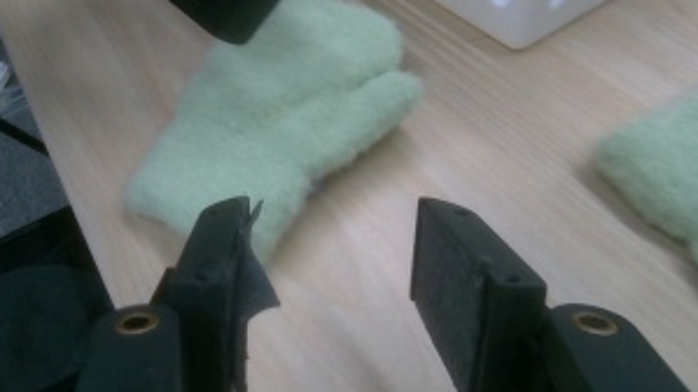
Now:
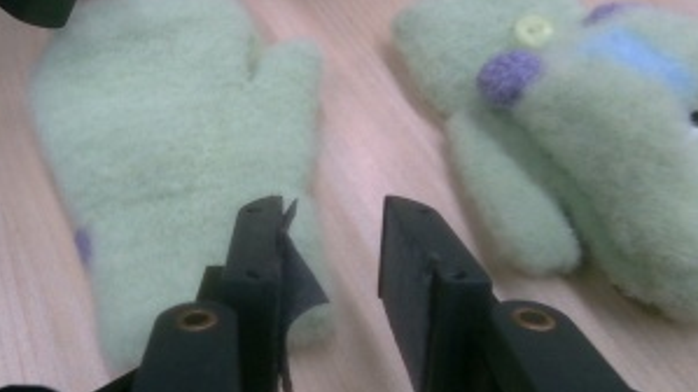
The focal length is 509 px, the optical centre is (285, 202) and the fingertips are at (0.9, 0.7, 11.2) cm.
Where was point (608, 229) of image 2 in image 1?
out of view
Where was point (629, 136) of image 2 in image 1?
out of view
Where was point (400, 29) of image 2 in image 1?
[610, 154]
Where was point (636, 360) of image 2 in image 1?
out of view
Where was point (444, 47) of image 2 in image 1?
[673, 172]
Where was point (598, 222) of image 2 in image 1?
out of view
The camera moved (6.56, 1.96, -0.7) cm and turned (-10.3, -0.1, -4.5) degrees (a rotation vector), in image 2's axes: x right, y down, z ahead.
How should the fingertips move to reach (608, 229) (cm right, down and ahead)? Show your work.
Match in image 1: out of view, so can't triangulate
Depth ≈ 11.8 cm
Right of the camera = (x − centre x) × depth ÷ focal length = (608 − 285) × 11.8 ÷ 509 = 7.5 cm
Down from the camera = (y − centre y) × depth ÷ focal length = (229 − 202) × 11.8 ÷ 509 = 0.6 cm
From the fingertips = (right, down, depth) − fingertips = (7.5, 0.6, 11.8) − (0.9, 0.7, 11.2) = (6.6, -0.1, 0.6) cm
Is that point where the fingertips would close? no
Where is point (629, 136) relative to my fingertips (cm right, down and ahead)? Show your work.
Match in image 1: out of view, so can't triangulate
Depth ≈ 11.3 cm
Right of the camera = (x − centre x) × depth ÷ focal length = (629 − 285) × 11.3 ÷ 509 = 7.6 cm
Down from the camera = (y − centre y) × depth ÷ focal length = (136 − 202) × 11.3 ÷ 509 = -1.5 cm
From the fingertips = (right, down, depth) − fingertips = (7.6, -1.5, 11.3) − (0.9, 0.7, 11.2) = (6.7, -2.2, 0.1) cm
Is that point where the fingertips would close? no
